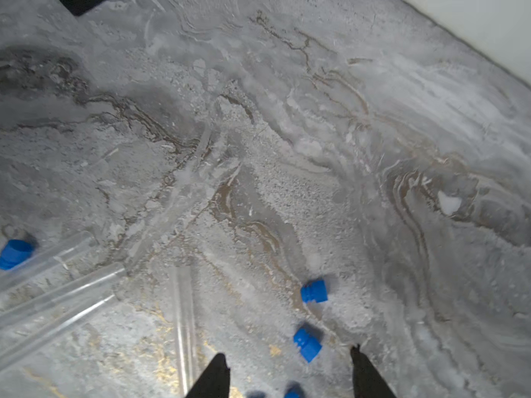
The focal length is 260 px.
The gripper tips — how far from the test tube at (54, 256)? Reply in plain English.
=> The separation between the fingertips and the test tube at (54, 256) measures 8.9 inches.
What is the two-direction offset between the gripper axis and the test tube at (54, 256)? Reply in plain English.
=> Aligning the claw with the test tube at (54, 256) in the gripper's own frame takes 7.7 inches left and 1.1 inches down.
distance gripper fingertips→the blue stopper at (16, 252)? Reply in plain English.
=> The distance from the fingertips to the blue stopper at (16, 252) is 9.5 inches.
